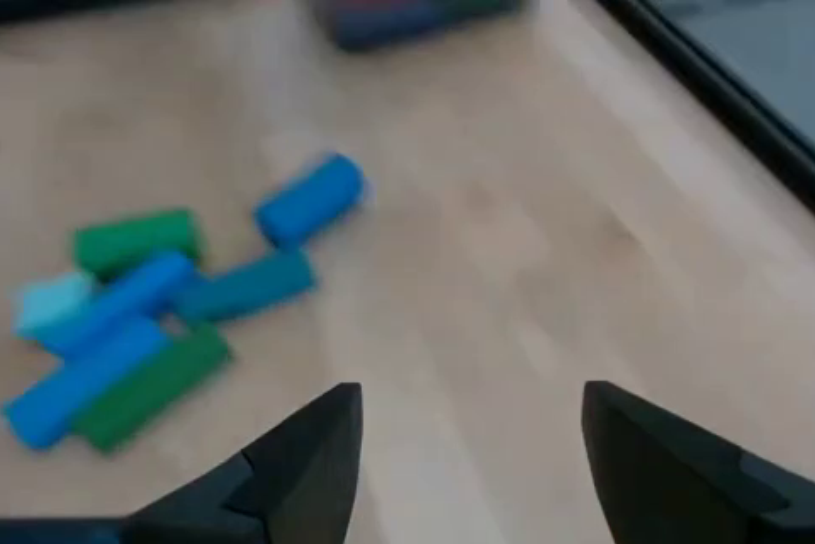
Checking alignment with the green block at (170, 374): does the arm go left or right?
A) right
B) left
B
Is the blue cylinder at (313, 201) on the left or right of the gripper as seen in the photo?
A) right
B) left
B
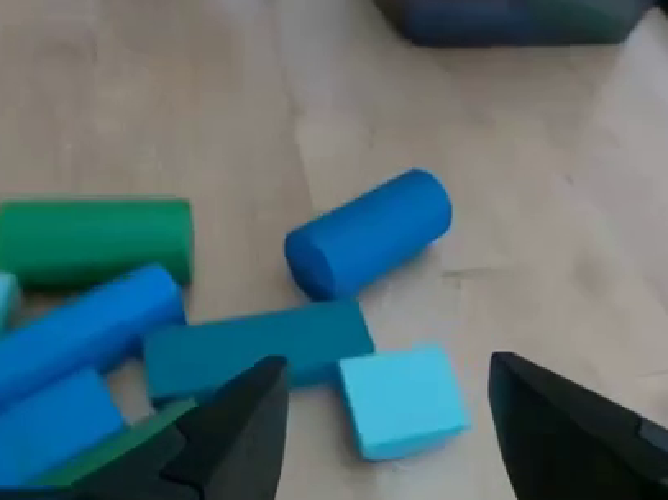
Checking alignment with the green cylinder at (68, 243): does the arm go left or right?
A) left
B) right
A
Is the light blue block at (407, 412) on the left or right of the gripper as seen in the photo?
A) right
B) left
A
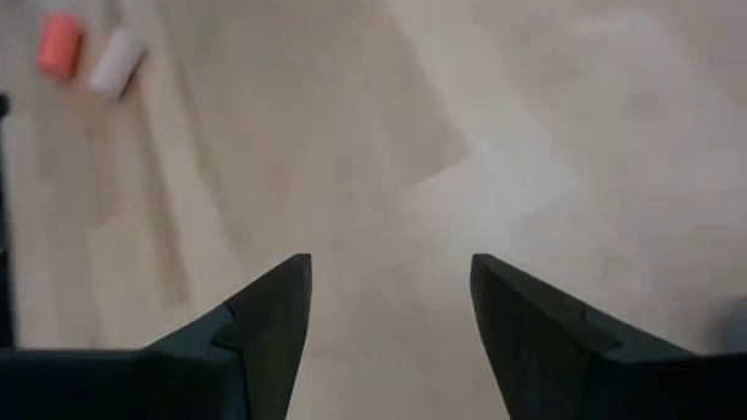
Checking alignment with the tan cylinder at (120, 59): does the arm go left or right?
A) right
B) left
B
